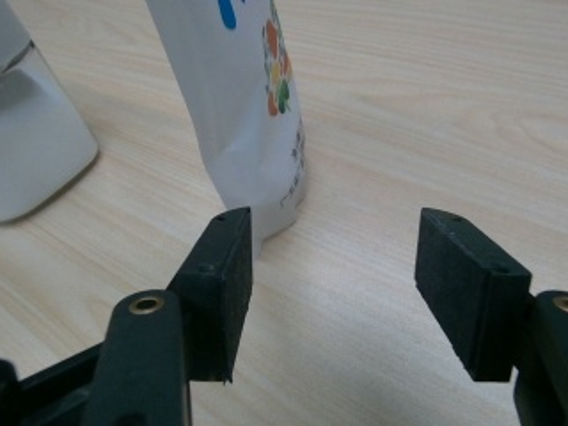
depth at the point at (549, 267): 14.7 centimeters.
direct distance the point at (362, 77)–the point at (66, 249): 19.6 centimeters.
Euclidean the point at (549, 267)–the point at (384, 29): 21.2 centimeters.
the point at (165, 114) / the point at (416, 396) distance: 21.0 centimeters.
